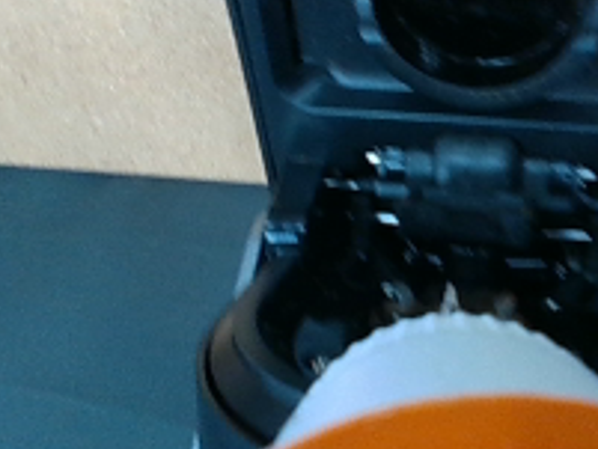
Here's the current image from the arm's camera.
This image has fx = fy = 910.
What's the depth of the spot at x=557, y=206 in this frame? About 0.226 m from the camera.
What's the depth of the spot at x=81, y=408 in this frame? About 0.544 m from the camera.
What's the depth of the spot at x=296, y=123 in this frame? About 0.240 m from the camera.
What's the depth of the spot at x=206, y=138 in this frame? About 0.645 m from the camera.
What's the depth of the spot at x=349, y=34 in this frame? About 0.227 m from the camera.
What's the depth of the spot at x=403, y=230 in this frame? About 0.237 m from the camera.
